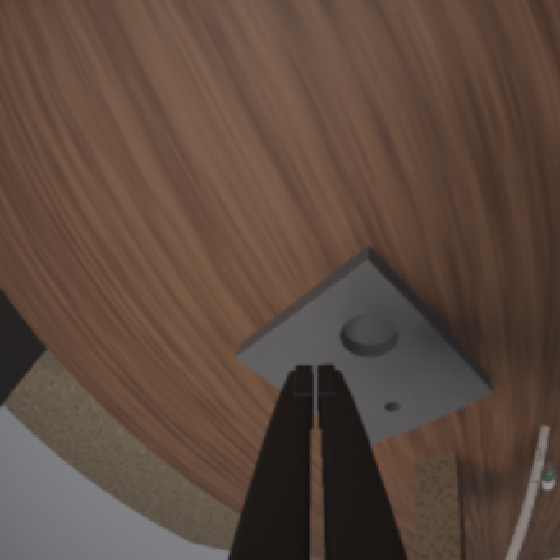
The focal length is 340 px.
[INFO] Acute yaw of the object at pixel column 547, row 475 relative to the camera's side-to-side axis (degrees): 56
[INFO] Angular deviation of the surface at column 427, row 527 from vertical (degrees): 0
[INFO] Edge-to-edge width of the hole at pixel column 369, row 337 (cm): 2.8
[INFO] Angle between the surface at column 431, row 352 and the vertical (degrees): 90
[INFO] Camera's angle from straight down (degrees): 37
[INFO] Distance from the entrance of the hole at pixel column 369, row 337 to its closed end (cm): 0.9
